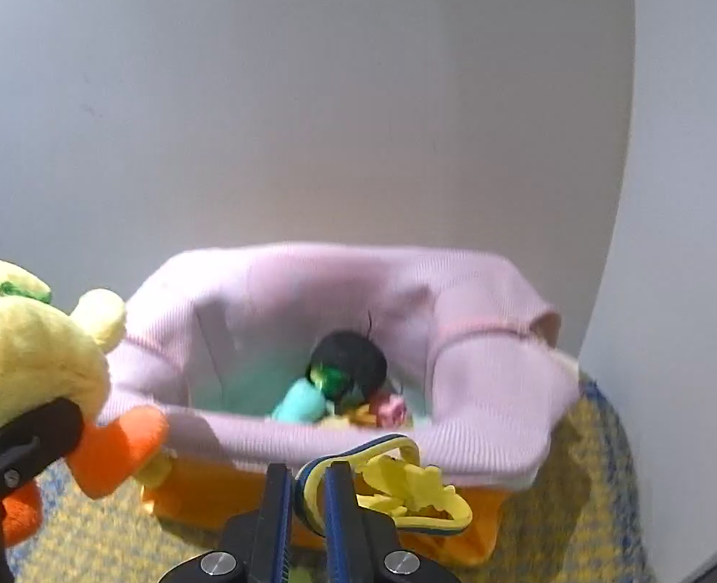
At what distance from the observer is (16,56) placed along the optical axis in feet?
1.138

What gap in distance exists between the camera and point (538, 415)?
0.211 metres

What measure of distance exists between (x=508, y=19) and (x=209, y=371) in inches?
16.03

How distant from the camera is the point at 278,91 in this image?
391 mm

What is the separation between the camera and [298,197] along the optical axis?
0.451m

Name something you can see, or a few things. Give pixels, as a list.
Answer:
- blue band [401,488]

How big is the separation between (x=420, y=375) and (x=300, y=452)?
17.0cm

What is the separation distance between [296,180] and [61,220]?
12.12 inches

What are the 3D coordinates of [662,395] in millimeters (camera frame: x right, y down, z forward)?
(265, 76, 311)

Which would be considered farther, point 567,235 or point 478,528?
point 567,235

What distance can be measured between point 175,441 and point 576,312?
18.57 inches

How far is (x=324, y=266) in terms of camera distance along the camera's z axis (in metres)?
0.350

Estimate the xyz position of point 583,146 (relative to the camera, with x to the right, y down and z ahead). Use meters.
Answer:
(0.230, -0.153, 0.399)

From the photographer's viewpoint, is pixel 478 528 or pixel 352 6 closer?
pixel 478 528

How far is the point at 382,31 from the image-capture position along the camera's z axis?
0.356 meters

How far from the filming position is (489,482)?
191mm

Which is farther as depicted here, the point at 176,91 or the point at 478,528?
the point at 176,91

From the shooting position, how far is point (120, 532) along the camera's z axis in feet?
0.937
